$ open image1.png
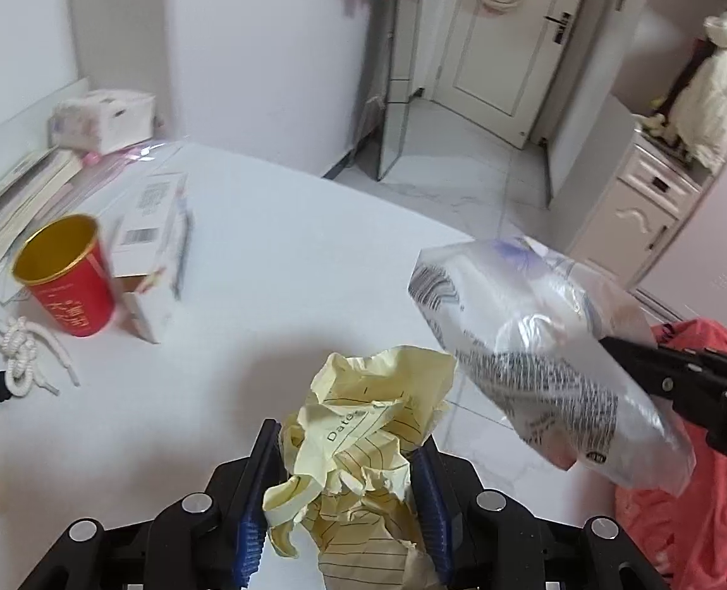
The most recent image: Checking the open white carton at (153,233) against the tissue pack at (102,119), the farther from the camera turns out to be the tissue pack.
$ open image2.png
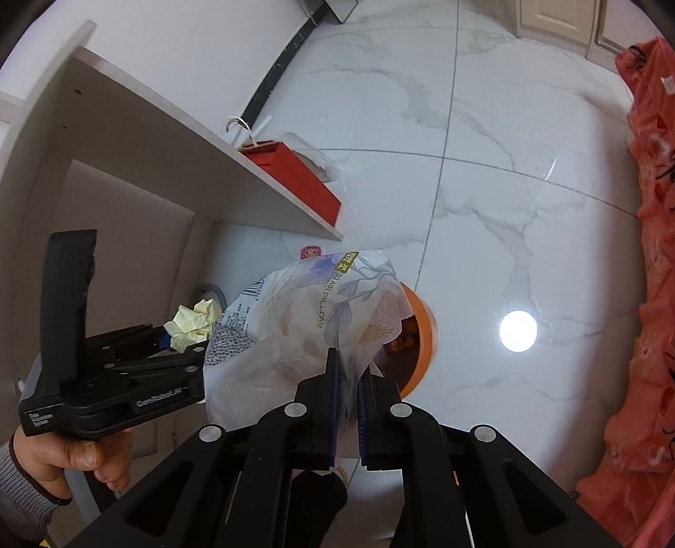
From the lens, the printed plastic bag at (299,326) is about 129 millimeters away.
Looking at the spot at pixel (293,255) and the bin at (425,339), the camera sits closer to the bin at (425,339).
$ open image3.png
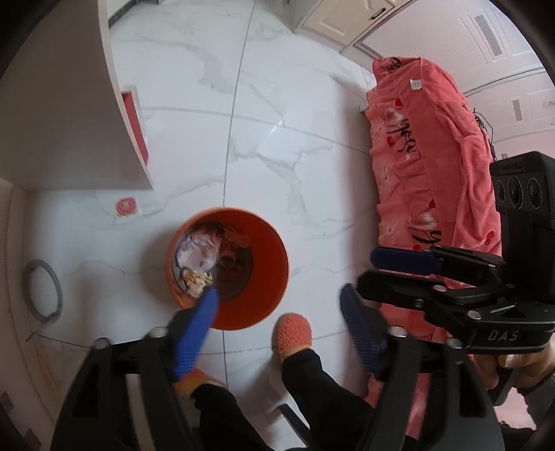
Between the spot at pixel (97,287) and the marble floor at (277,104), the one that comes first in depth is the spot at pixel (97,287).
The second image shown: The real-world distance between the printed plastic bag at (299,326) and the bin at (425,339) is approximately 273 millimeters.
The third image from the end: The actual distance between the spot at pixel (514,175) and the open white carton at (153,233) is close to 2224 millimeters.
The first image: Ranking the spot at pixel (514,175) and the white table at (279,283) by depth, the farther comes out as the spot at pixel (514,175).
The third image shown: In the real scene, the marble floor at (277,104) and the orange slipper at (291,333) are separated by 829 millimeters, point to point.
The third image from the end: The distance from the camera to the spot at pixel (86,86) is 399 millimeters.
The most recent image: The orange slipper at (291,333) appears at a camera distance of 634 millimeters.
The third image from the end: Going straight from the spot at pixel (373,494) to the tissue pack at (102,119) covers 462 millimeters.
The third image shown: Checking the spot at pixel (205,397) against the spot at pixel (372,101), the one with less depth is the spot at pixel (205,397).
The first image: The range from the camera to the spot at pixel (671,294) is 1311 millimeters.
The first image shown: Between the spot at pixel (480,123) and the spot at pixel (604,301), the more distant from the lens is the spot at pixel (480,123).
